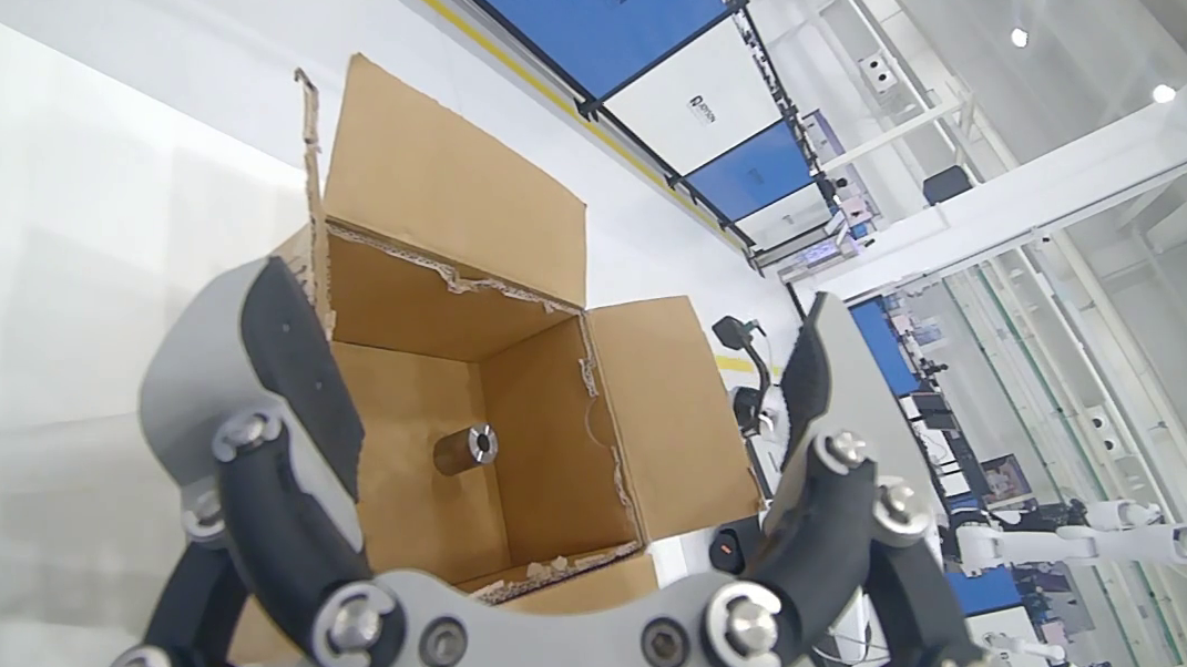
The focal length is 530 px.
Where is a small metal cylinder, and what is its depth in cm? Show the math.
Pixel: (471, 448)
Opposite edges: (433, 461), (497, 438)
Apparent span = √((497 − 433)² + (461 − 438)²) = 68 px
True span ≈ 6.5 cm
Distance = focal length × true span ÷ apparent span = 530 × 6.5 ÷ 68 = 50.7 cm
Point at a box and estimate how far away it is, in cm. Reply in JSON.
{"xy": [457, 253], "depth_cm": 41.7}
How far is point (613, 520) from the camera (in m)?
0.475
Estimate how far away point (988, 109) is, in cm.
495.7
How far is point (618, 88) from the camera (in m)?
3.153
